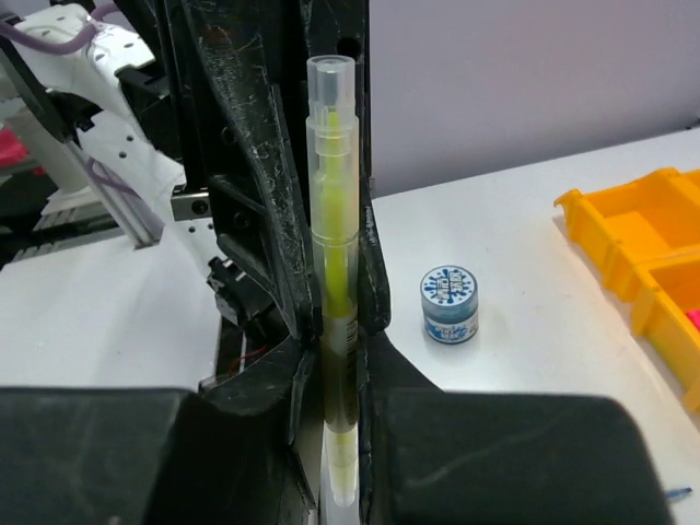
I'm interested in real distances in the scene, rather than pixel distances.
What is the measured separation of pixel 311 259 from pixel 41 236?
1015 mm

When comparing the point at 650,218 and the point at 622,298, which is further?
the point at 650,218

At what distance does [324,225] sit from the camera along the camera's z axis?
0.315ft

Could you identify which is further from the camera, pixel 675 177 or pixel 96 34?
pixel 675 177

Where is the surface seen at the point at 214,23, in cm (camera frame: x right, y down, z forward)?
(-3.8, -6.1, 11.1)

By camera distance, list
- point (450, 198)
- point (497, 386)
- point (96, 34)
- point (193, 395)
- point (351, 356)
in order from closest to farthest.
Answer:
point (193, 395) < point (351, 356) < point (96, 34) < point (497, 386) < point (450, 198)

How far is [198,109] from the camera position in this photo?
0.436 ft

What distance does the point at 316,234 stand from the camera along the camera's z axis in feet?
0.321

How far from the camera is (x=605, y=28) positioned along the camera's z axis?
0.634 metres

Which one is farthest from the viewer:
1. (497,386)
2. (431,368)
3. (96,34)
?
(431,368)

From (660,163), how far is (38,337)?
3.277 ft

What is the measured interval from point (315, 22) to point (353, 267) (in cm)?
6.8

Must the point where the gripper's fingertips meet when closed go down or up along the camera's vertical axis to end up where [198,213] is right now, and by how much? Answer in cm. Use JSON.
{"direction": "up", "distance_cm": 3.6}

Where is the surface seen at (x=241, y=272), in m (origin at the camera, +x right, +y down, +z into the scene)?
(-0.126, 0.014, 0.457)

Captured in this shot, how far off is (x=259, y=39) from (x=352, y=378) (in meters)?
0.089

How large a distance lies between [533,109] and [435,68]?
7.44 inches

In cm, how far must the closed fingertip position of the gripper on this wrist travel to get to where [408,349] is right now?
38.1

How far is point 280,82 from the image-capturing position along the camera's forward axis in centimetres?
11.5

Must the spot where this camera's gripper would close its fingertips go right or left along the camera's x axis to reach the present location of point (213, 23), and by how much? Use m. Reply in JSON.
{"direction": "left", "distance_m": 0.032}

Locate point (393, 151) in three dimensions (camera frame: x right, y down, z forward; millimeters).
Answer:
(57, -183, 729)

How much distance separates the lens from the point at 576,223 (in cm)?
55.5

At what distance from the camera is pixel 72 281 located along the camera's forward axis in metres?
0.738

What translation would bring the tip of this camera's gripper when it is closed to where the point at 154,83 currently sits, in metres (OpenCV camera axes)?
(-0.122, -0.128, 0.116)

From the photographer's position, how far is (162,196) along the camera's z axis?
433 mm

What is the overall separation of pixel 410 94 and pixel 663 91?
1.424ft

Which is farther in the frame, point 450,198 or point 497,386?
point 450,198

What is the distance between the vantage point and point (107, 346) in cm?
61.3
